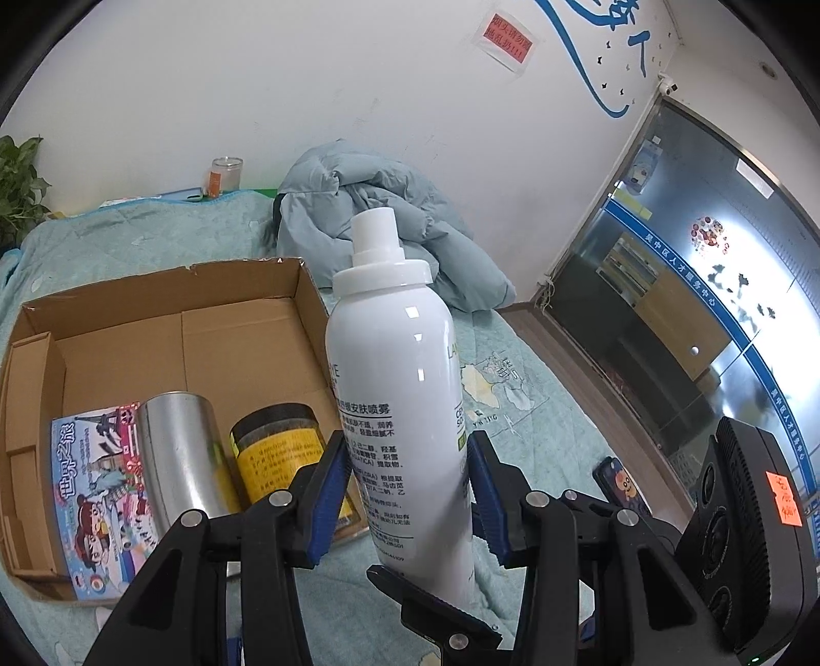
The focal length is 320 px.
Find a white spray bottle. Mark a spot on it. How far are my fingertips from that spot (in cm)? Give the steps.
Where the fingertips would meet: at (409, 437), depth ≈ 13.1 cm
White spray bottle: at (391, 336), depth ≈ 8.6 cm
Forward = object depth - fingertip depth = 8.6 - 13.1 = -4.5 cm
Right of the fingertips ≈ -0.5 cm
Down from the fingertips ≈ -4.0 cm
Straight-line distance = √(forward² + right² + down²) = √((-4.5)² + (-0.5)² + (-4.0)²) = 6.0 cm
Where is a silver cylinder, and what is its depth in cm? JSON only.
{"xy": [186, 473], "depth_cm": 18.8}
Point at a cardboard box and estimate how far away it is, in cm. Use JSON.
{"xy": [234, 334], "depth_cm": 38.2}
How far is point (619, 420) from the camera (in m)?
2.07
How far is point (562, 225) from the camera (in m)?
1.92
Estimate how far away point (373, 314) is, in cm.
8.7
